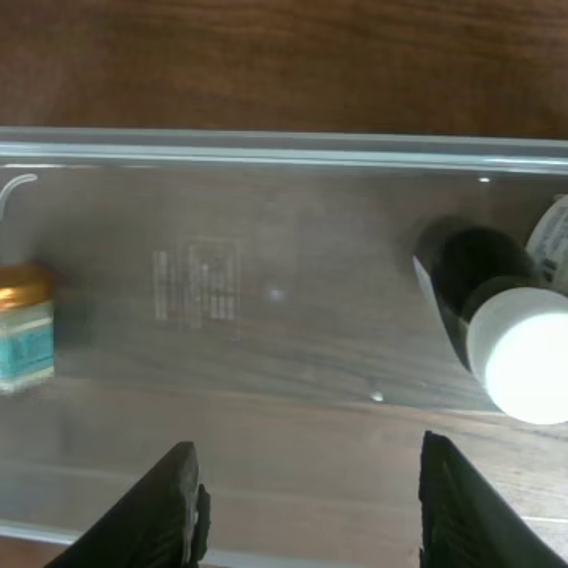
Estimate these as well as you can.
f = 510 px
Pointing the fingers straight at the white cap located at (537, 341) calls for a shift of 5.8 cm to the right and 0.9 cm up.
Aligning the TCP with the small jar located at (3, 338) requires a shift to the left.
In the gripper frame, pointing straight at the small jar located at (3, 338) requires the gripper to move down.
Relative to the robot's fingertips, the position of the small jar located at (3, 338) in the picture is higher.
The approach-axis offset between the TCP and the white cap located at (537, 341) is 3.2 cm.
